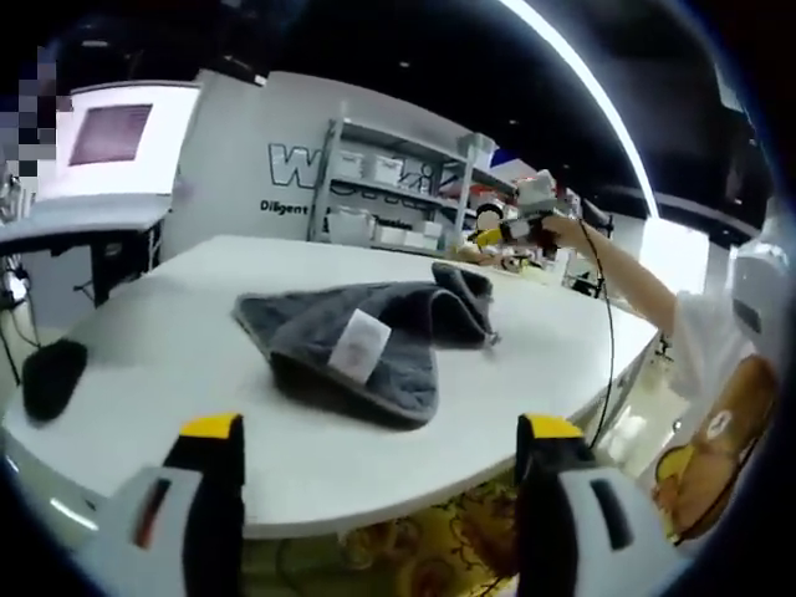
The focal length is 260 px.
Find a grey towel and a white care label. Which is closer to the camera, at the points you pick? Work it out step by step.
Grey towel: pixel (296, 328), depth ≈ 21.6 cm
White care label: pixel (355, 357), depth ≈ 18.0 cm
Compare the depths: 18.0 < 21.6
Answer: white care label
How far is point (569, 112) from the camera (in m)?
2.114
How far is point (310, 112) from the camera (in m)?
2.220
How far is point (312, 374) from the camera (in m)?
0.225
